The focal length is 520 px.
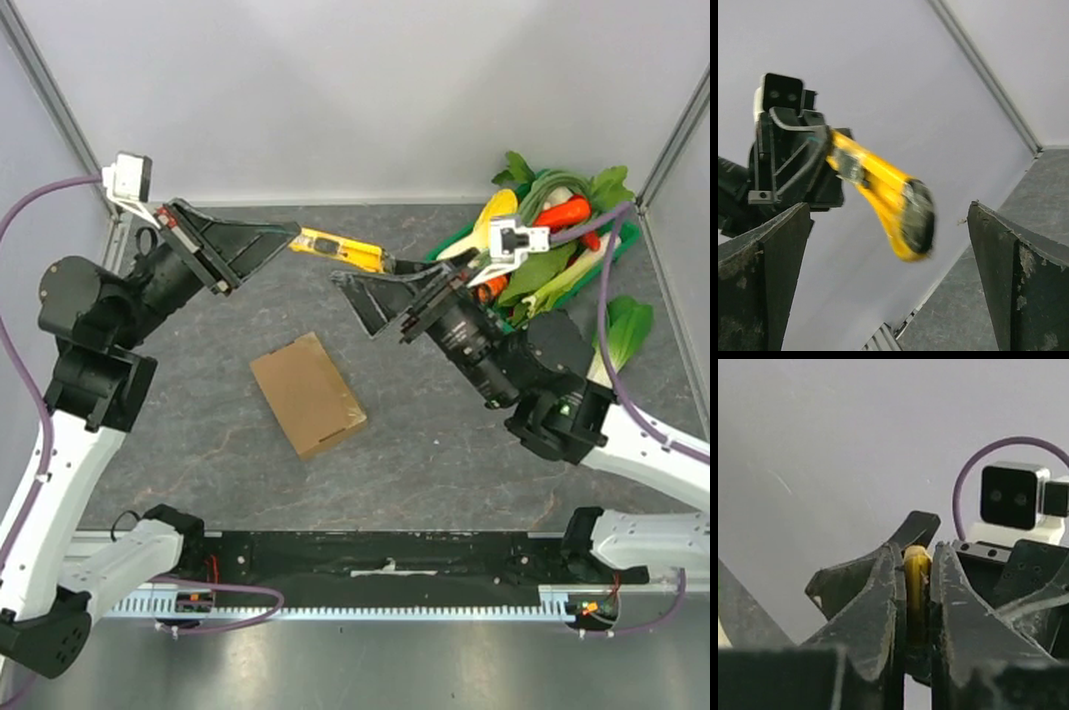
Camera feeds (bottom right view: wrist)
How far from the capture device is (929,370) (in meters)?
0.805

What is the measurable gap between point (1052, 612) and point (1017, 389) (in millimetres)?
594

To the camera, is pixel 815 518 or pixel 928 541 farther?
pixel 815 518

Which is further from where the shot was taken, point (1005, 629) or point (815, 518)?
point (815, 518)

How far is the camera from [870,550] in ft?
2.972

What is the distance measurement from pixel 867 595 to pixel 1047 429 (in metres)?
0.742

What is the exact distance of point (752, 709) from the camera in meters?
0.037

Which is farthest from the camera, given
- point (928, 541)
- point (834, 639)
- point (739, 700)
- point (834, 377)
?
point (834, 377)

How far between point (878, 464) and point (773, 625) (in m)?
0.339

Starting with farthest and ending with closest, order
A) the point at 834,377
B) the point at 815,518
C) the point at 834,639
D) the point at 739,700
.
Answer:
the point at 815,518 → the point at 834,377 → the point at 834,639 → the point at 739,700

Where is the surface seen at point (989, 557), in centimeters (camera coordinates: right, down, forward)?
(6.2, 1.4, 32.7)

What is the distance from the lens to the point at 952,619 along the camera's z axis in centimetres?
9.1

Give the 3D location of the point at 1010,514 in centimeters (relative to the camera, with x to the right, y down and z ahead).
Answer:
(8.0, -1.4, 34.4)

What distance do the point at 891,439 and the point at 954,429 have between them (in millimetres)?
107

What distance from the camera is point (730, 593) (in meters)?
0.898

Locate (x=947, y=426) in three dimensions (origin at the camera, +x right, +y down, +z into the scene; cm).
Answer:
(8.9, -17.6, 82.1)

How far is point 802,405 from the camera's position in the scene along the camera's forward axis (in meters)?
0.871

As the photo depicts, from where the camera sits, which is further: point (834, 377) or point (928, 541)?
point (834, 377)

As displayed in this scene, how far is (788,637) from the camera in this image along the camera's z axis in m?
0.947

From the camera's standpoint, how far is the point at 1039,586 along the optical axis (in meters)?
0.294

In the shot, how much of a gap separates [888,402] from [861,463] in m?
0.112

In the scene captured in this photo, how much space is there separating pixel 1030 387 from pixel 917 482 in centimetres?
23.9

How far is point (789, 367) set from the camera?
33.90 inches
